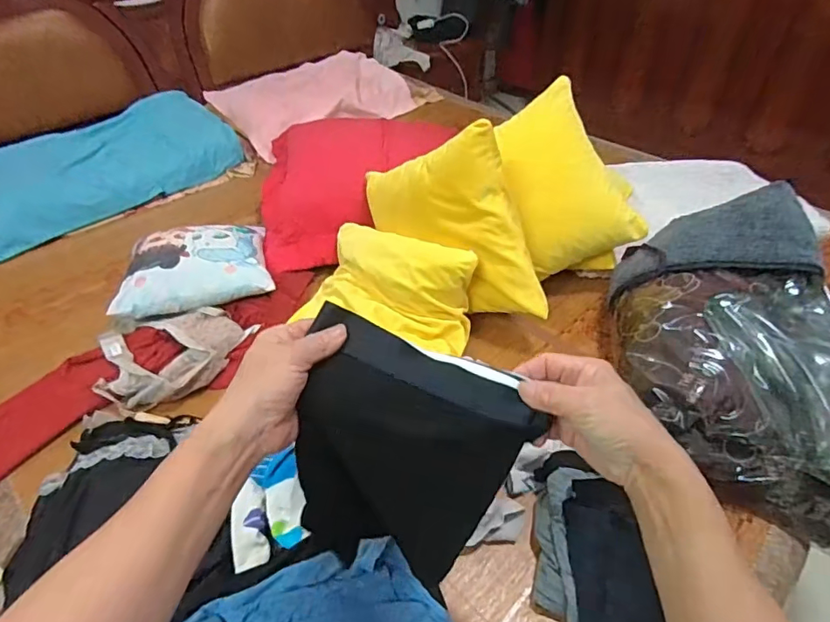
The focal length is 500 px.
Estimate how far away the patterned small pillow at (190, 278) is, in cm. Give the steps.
Endpoints: (105, 312), (273, 280)
Physical size: about 36.3 cm
Apparent size = sqrt((273 - 105)^2 + (312 - 280)^2) = 171 px
Depth = focal length * physical size / apparent size = 500 * 36.3 / 171 = 106.1 cm
